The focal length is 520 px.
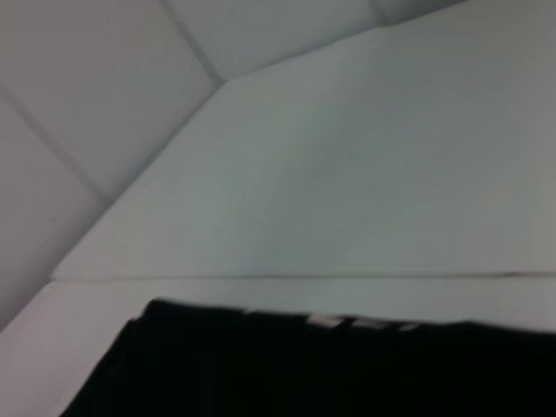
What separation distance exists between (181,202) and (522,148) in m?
0.477

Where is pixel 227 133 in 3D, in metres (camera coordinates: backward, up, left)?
(-0.913, 0.133, 0.097)

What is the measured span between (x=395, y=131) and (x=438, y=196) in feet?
0.514

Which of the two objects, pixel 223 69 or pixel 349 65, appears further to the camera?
pixel 223 69

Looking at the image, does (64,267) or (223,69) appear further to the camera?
(223,69)

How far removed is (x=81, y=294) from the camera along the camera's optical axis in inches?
28.06

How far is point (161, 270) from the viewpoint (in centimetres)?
64.8

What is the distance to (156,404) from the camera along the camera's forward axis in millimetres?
455

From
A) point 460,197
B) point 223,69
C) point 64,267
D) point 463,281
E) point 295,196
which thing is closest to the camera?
point 463,281

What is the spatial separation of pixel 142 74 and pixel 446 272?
792 millimetres

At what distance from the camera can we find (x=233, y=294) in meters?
0.528

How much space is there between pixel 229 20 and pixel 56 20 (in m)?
0.311

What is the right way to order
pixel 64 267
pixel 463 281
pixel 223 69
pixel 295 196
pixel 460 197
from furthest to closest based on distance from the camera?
pixel 223 69
pixel 64 267
pixel 295 196
pixel 460 197
pixel 463 281

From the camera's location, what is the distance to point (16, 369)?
2.113 ft

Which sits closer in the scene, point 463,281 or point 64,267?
point 463,281

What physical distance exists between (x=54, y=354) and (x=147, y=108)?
542 mm

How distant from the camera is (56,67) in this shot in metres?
0.890

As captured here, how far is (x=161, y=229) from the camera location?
74.4cm

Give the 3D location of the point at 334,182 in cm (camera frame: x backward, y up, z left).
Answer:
(-59.9, 3.2, -5.8)

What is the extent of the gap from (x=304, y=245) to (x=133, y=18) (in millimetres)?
688

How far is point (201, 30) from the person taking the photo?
3.512 ft

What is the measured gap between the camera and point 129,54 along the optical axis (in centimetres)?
99.8

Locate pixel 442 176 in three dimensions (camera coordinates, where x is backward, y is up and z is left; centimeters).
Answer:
(-50.3, 3.1, -15.2)
